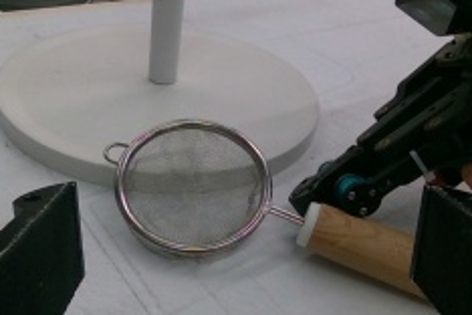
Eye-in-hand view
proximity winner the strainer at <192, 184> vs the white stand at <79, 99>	the strainer
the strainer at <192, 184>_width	2.9 in
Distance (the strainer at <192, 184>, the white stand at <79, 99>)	3.9 in
